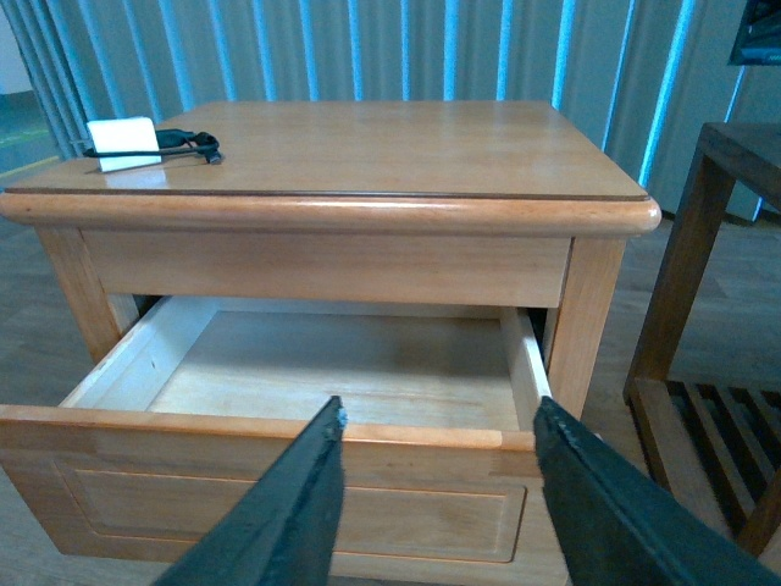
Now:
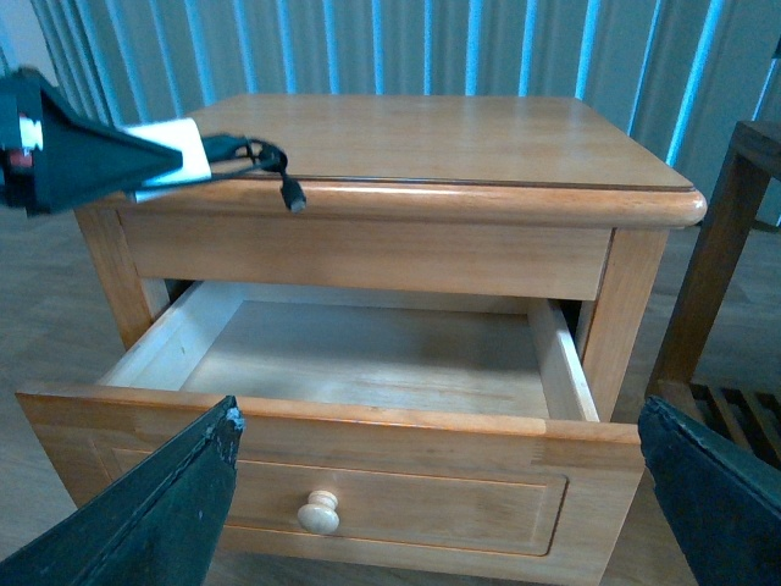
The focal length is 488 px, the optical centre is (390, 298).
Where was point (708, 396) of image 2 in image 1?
[684, 392]
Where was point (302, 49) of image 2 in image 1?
[279, 52]
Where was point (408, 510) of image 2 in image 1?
[372, 522]
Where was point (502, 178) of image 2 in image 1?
[461, 190]
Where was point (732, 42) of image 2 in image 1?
[704, 41]
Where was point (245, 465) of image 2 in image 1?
[209, 483]
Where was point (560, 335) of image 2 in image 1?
[526, 342]
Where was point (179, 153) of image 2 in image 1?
moved
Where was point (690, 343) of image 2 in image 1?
[664, 341]
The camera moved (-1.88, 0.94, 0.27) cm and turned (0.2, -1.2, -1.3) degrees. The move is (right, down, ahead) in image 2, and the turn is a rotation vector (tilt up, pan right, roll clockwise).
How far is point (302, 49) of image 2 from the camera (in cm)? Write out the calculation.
Same point in image 1: (279, 52)
Lens distortion: small
Corrected for the turn = (279, 52) rotated by (-0.2, 1.2, 1.3) degrees = (295, 53)
Disparity in x = 295 - 302 = -7 px, too small to triangulate
Estimated depth ≈ 151.4 cm
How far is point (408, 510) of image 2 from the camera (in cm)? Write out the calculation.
Same point in image 1: (372, 522)
Lens distortion: small
Corrected for the turn = (372, 522) rotated by (-0.2, 1.2, 1.3) degrees = (377, 524)
Disparity in x = 377 - 408 = -31 px
Pixels from centre = 377 - 390 = -13 px
Depth = (focal length * move right - pixels from centre * move ahead) / disparity = (488 * (-1.88) - (-13) * 0.27) / (-31) = (-917.44 - (-3.51)) / (-31) = -913.93 / (-31) = 29.5 cm
